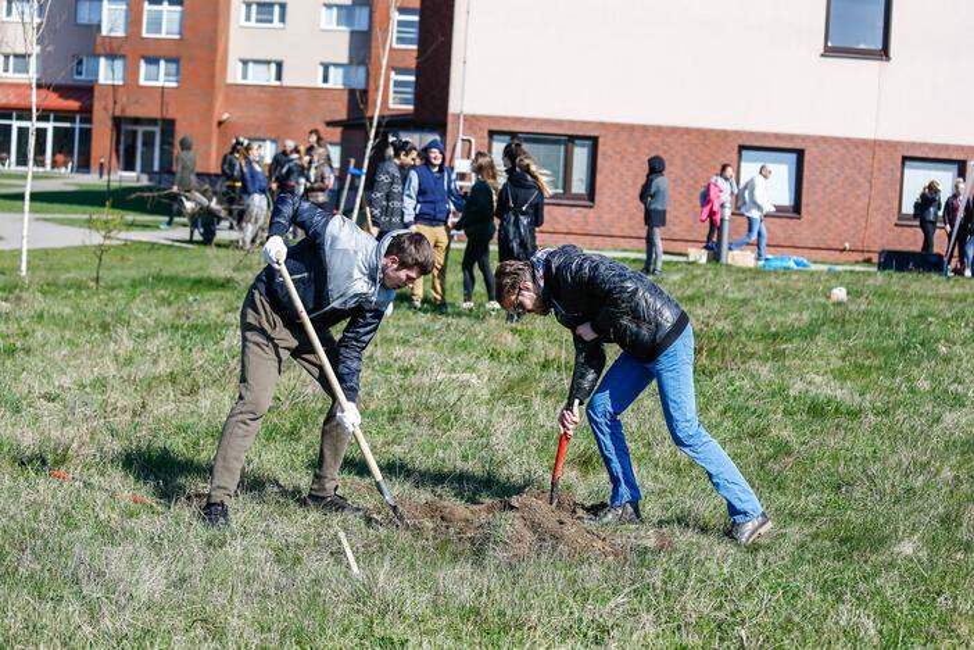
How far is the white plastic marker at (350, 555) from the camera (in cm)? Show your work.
Edge pixels: (339, 529), (357, 576)
Actual size across the line of sight ≈ 22.9 cm
Size in pixels = √((357 − 339)² + (576 − 529)²) = 50 px
Focal length ≈ 1400 px
Depth = focal length × actual size / size in pixels = 1400 × 22.9 / 50 = 641.2 cm
